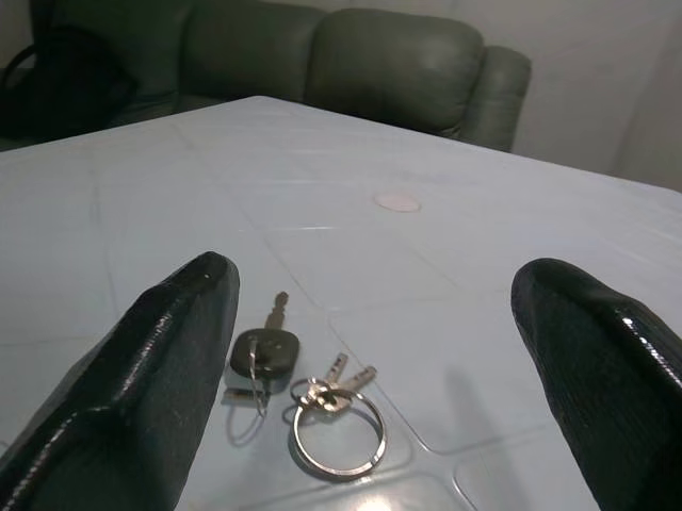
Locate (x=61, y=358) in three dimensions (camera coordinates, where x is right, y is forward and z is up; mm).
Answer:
(-131, 205, -54)

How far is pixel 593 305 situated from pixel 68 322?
24.2 centimetres

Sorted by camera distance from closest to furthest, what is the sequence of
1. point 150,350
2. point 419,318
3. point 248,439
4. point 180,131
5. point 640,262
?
point 150,350, point 248,439, point 419,318, point 640,262, point 180,131

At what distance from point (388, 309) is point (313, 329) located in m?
0.055

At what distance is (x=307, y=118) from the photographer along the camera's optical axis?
2.529ft

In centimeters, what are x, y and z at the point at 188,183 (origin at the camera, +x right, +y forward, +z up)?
(-14.7, 42.3, 6.0)

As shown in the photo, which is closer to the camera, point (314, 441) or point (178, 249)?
point (314, 441)

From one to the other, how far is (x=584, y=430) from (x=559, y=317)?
20 mm

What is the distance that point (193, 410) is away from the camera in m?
0.075

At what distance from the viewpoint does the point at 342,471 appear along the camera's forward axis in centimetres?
17.2

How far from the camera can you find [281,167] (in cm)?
50.7

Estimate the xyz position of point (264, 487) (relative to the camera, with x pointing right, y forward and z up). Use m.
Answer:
(-0.028, 0.162, -0.091)

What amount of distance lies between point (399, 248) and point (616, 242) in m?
0.253

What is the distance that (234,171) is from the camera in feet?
1.554

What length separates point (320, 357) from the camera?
228 millimetres

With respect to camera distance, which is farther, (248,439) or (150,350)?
(248,439)

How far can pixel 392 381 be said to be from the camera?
0.720 feet

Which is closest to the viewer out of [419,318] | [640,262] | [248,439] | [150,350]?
[150,350]

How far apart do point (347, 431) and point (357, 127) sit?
2.119ft

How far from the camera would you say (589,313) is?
0.074 m

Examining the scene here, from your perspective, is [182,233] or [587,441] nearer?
[587,441]

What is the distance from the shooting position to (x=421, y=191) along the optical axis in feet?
1.660

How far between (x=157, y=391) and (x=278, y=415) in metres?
0.141
